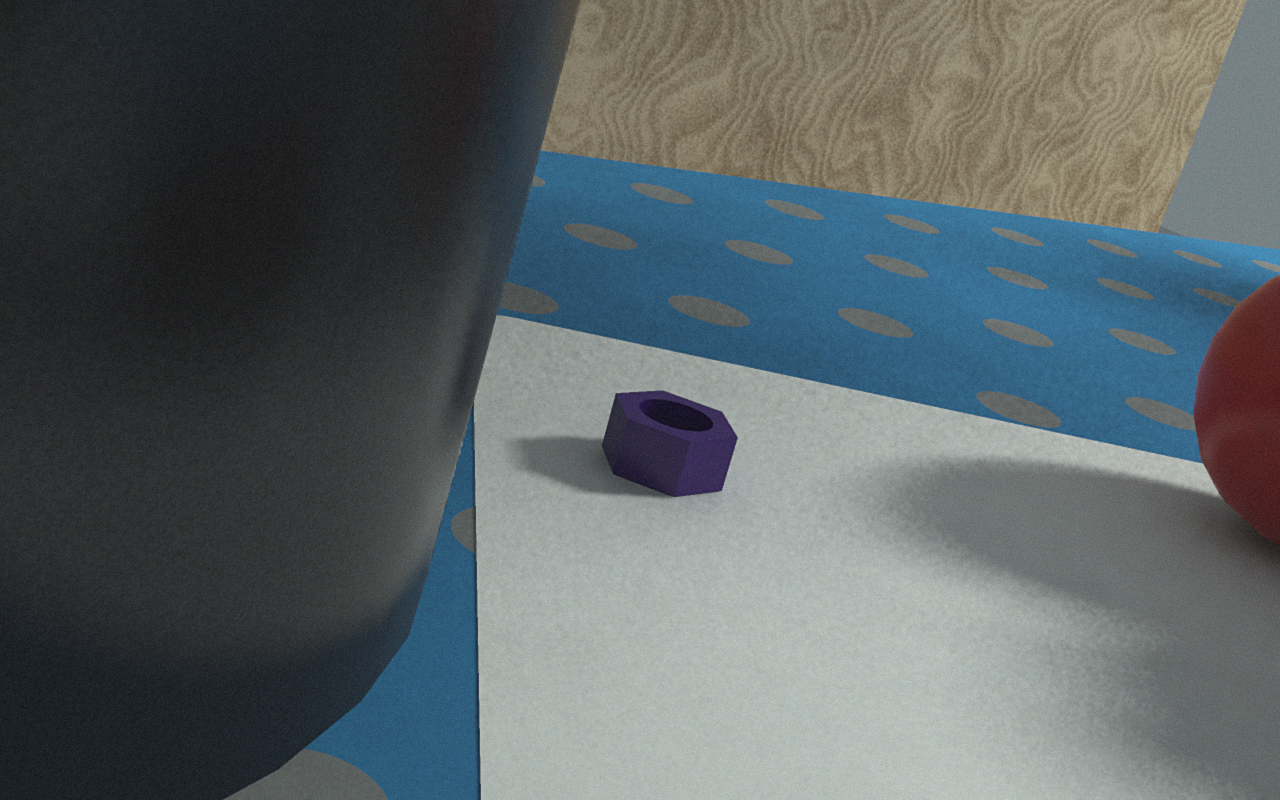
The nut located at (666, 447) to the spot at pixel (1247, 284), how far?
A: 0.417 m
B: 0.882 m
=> A
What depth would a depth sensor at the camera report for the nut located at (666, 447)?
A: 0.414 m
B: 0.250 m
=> B
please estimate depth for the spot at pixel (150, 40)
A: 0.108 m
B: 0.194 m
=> A
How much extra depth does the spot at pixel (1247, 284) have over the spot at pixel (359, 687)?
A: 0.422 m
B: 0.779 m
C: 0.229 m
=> A
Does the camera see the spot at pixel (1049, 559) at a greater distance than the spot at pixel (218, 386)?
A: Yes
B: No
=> A
